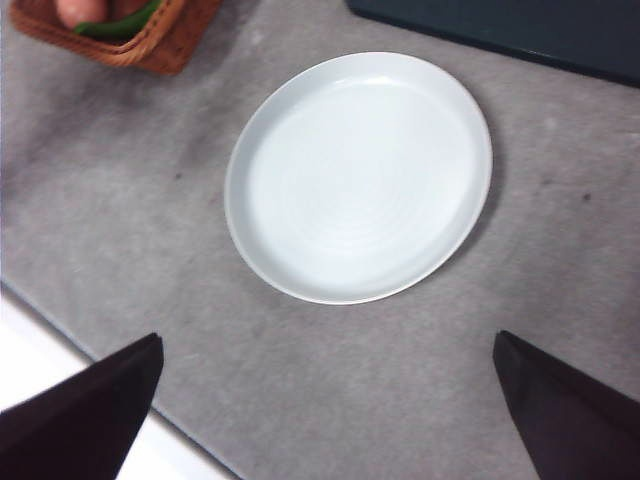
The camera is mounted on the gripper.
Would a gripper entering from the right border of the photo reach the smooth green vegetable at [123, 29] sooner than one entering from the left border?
no
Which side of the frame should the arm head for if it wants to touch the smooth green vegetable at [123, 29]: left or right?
left
